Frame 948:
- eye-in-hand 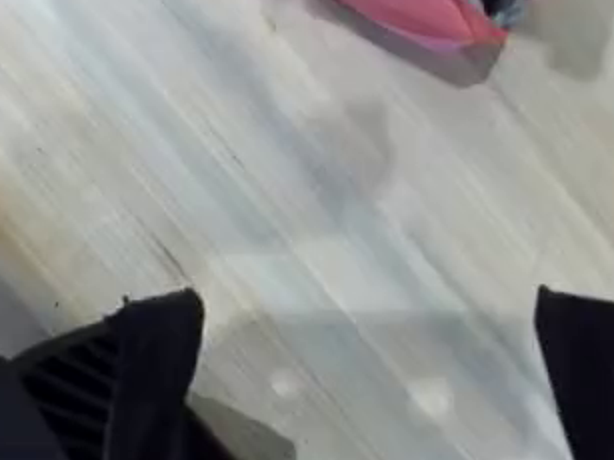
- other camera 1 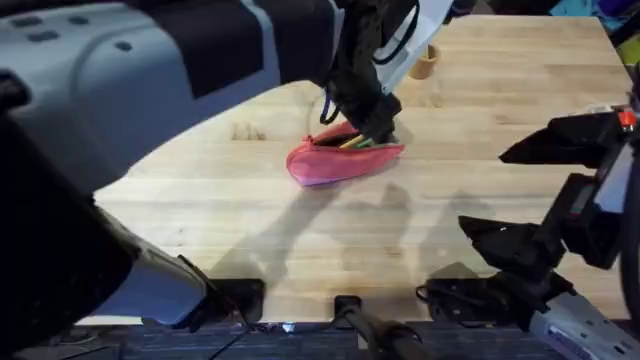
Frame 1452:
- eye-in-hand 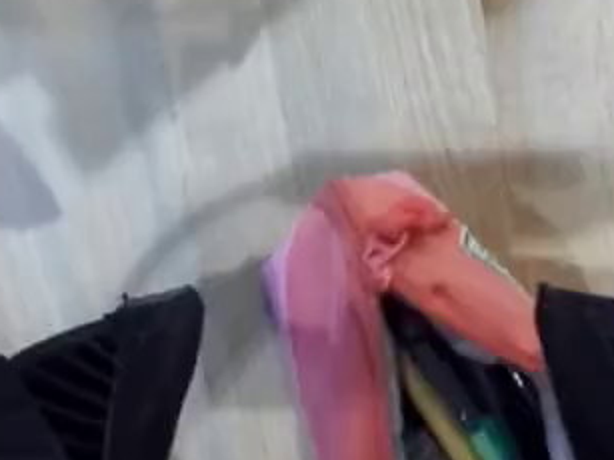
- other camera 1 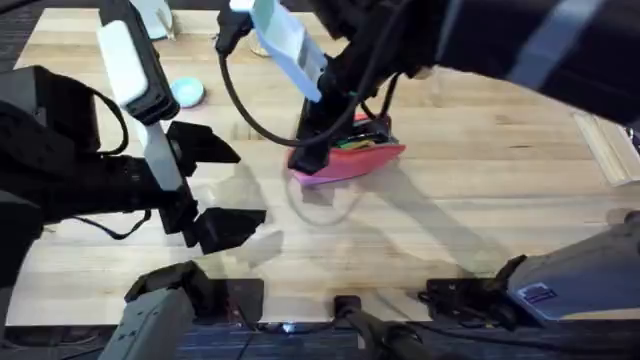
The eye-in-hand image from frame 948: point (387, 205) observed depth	41.1 cm.
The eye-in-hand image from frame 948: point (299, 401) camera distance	40.7 cm.
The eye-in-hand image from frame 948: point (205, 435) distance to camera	40.1 cm.
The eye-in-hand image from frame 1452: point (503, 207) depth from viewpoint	31.2 cm.
